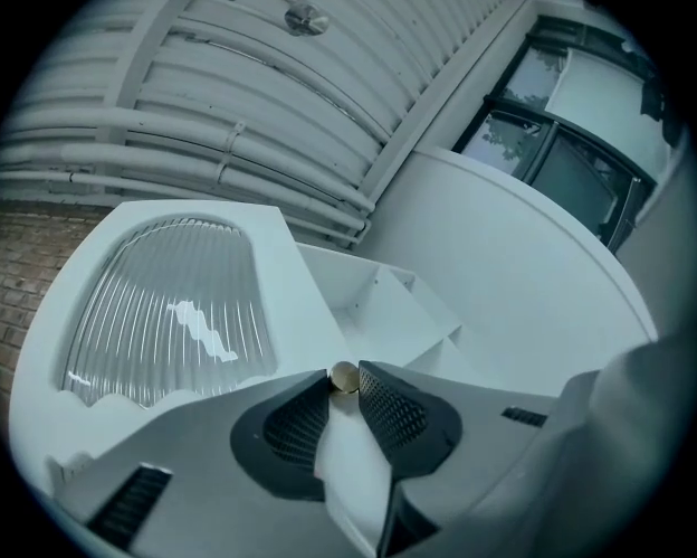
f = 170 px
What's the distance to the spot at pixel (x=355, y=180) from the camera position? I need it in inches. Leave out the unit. 54.6
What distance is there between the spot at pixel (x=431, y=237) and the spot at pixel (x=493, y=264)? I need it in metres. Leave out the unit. 0.422
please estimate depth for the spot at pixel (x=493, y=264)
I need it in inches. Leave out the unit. 30.6
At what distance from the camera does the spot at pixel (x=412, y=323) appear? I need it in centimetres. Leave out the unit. 49.9
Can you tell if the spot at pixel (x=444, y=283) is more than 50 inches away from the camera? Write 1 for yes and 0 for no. 0
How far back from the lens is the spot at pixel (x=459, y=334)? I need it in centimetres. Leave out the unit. 61.3
